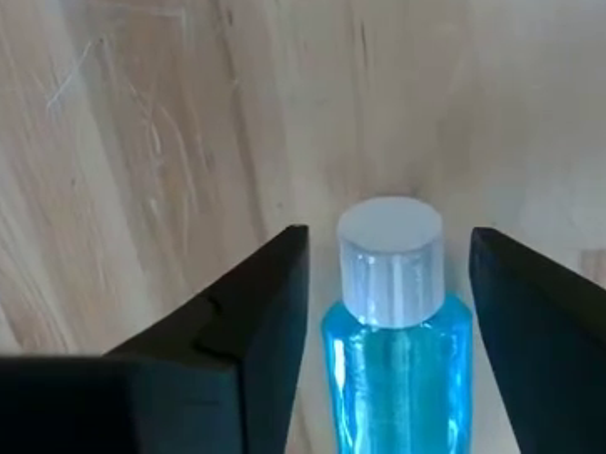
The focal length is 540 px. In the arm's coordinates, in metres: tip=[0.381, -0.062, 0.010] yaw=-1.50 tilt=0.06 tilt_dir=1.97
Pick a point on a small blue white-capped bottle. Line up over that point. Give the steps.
Small blue white-capped bottle: pixel (398, 353)
Where the gripper would land: (391, 249)
Offset right in the picture ≈ 0.002 m
Offset up in the picture ≈ -0.023 m
Picture right, in the arm's axes = (cos(yaw), sin(yaw)) = (cos(-1.50), sin(-1.50)) = (0.071, -0.997)
Picture up, in the arm's axes = (-sin(yaw), cos(yaw)) = (0.997, 0.071)
Move = offset right × picture right + offset up × picture up = 0.002 × (0.071, -0.997) + (-0.023) × (0.997, 0.071) = (-0.023, -0.004) m
New position = tip + move = (0.381, -0.062) + (-0.023, -0.004) = (0.358, -0.066) m
Length of the move = √((-0.023)² + (-0.004)²) = 0.023 m
Lined up to begin with (within 0.02 m)? 0.023 ≥ 0.02, so no
